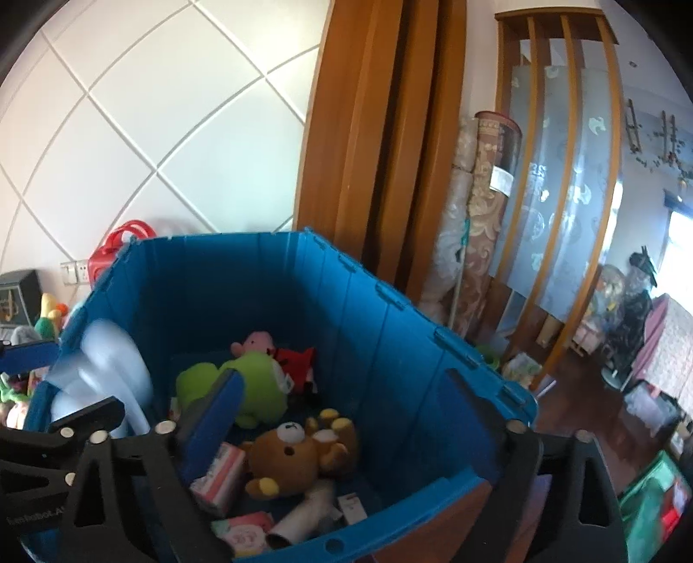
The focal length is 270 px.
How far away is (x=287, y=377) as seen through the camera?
44.1cm

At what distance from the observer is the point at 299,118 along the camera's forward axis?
2.179ft

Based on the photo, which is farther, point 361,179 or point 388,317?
point 361,179

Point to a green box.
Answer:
(654, 503)

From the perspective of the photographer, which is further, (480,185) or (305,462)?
(480,185)

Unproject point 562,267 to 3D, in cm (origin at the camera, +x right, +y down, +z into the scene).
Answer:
(91.7, -11.7, 82.2)

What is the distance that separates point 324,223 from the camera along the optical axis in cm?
75.3

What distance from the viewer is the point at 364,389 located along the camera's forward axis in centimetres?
37.9

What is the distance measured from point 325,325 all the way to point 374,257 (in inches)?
16.61

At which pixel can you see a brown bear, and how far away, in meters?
(295, 455), 0.314 meters

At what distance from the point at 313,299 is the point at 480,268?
0.771m

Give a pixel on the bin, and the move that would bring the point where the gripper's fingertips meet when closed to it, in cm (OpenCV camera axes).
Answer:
(390,299), offset (6.1, -3.1, 20.7)

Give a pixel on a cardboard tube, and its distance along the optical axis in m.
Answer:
(303, 516), 0.259 m

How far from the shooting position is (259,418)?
0.409 meters

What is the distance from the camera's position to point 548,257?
0.853 meters

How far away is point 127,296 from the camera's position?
32.5 cm

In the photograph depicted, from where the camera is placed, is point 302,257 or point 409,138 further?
point 409,138

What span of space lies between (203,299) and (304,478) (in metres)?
0.426

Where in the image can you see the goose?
(108, 368)

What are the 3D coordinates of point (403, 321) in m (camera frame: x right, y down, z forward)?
(0.074, 0.031, 0.315)

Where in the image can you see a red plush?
(299,360)

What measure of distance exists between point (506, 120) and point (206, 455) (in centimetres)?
121.6

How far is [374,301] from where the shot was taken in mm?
363
